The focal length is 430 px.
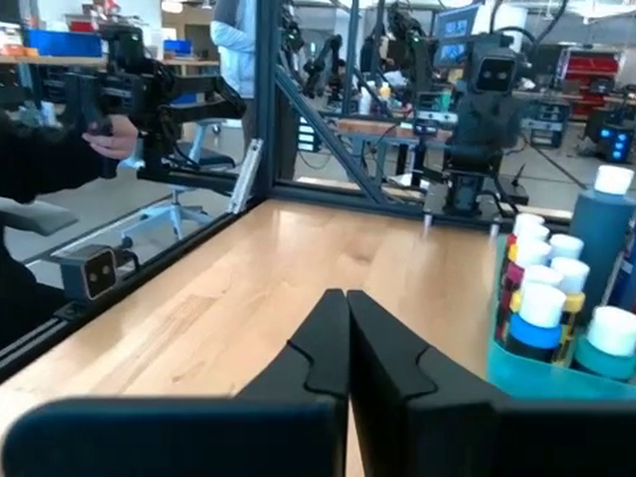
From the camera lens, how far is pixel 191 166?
905 mm

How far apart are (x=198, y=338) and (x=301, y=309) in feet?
0.367

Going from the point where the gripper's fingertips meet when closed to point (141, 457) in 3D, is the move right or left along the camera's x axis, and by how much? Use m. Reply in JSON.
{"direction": "left", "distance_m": 0.022}

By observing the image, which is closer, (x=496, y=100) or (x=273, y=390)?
(x=273, y=390)

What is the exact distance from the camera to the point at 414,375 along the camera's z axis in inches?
2.56

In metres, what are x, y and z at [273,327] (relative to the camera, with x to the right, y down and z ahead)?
(-0.044, 0.087, 0.421)

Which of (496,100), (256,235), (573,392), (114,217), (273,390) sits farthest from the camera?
(114,217)

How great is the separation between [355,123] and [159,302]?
1.667 m

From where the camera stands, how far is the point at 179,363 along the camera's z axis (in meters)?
0.364

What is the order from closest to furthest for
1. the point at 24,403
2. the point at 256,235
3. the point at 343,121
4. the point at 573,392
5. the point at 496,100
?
the point at 573,392, the point at 24,403, the point at 496,100, the point at 256,235, the point at 343,121

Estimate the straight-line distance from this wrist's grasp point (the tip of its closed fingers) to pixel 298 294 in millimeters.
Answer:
380

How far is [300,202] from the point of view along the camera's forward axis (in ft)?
2.632

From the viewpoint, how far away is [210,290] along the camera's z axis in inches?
18.87

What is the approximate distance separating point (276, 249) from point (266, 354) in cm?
23.0

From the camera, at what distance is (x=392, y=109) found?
7.209 feet

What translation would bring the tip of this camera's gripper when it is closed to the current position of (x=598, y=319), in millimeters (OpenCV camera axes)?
(176, 36, 176)

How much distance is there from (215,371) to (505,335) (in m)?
0.233

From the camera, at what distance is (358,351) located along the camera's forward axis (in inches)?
3.34

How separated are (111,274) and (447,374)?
44.4 centimetres

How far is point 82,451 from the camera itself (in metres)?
0.034

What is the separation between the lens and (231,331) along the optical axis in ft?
1.350

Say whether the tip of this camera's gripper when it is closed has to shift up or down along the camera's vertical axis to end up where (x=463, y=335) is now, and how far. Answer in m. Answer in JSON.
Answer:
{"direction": "down", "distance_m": 0.079}

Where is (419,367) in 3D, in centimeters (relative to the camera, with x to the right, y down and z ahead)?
(1.6, 2.0, 6.7)

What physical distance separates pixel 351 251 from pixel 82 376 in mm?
368

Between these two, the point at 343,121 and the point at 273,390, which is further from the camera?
the point at 343,121

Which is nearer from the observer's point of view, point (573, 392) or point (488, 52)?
point (573, 392)

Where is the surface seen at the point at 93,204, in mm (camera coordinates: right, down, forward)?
(-1657, -250, 3121)
